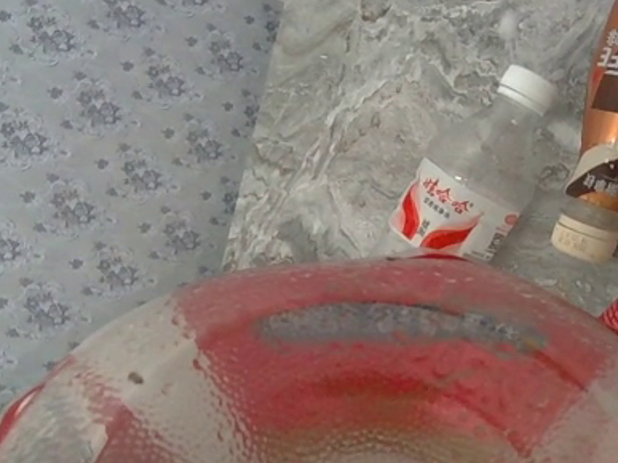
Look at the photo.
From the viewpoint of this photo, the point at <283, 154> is 0.666 meters away.
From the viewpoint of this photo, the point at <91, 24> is 0.710 meters away.
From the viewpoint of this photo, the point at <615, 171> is 0.298 meters away.
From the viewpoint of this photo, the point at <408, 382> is 0.064 meters away.
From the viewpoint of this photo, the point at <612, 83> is 0.291 meters away.
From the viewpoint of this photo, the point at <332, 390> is 0.064 meters away.
